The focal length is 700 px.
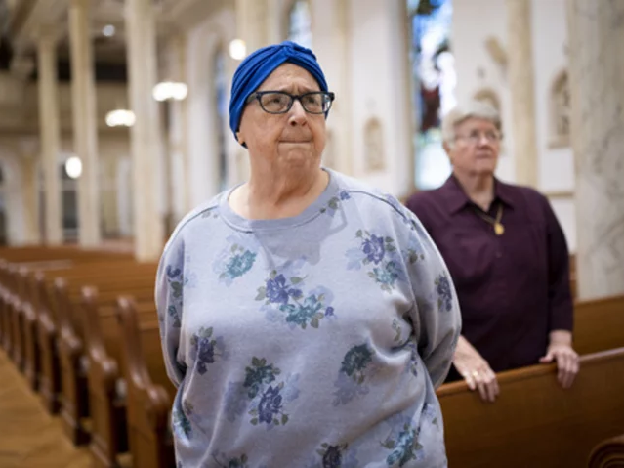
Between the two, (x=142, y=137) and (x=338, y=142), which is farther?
(x=338, y=142)

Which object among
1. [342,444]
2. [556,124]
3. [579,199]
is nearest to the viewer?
[342,444]

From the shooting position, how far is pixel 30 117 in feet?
67.6

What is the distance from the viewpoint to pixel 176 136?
20.2 metres

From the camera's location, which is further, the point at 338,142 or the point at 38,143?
the point at 38,143

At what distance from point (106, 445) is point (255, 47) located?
477 cm

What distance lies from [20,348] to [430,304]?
629 centimetres

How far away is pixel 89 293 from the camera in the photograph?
403cm

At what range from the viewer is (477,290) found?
82.8 inches

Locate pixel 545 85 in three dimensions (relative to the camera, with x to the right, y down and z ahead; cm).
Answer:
(295, -188, 892)

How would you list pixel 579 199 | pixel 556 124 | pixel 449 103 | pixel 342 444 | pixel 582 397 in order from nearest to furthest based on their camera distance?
pixel 342 444 → pixel 582 397 → pixel 579 199 → pixel 556 124 → pixel 449 103

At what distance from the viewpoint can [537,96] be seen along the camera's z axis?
9.05m

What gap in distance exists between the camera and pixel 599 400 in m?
2.12

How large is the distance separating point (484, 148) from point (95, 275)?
5.37 metres

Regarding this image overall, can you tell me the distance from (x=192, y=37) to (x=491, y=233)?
17.6 meters

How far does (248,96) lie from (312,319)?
1.43 feet

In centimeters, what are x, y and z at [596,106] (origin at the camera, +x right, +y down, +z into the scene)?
(130, -59, 323)

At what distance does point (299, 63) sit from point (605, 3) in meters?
2.42

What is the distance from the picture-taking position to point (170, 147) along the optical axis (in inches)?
833

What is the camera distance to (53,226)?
17.2 m

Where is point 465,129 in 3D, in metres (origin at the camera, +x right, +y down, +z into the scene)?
(0.48, -0.33, 2.22)

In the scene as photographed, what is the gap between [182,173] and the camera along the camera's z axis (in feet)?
64.8

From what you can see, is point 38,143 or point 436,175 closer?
point 436,175
